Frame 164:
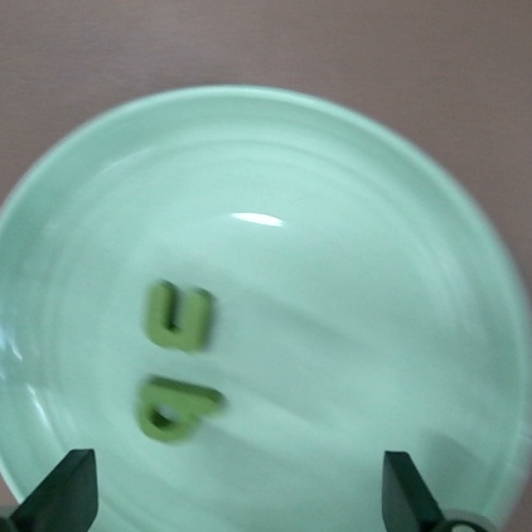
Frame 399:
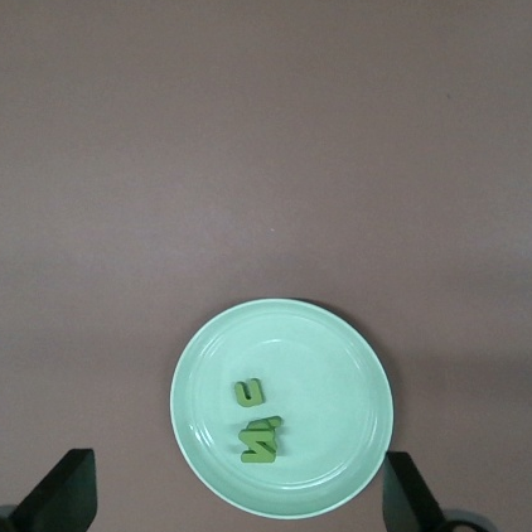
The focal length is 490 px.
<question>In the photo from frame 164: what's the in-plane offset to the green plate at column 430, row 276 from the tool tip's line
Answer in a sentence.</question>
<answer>Adjust 66 millimeters to the right and 68 millimeters up.</answer>
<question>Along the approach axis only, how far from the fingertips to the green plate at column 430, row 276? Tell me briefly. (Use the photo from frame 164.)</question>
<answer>10 millimeters from the fingertips.</answer>
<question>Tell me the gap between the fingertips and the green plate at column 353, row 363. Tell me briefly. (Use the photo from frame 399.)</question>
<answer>Estimated at 285 millimeters.</answer>
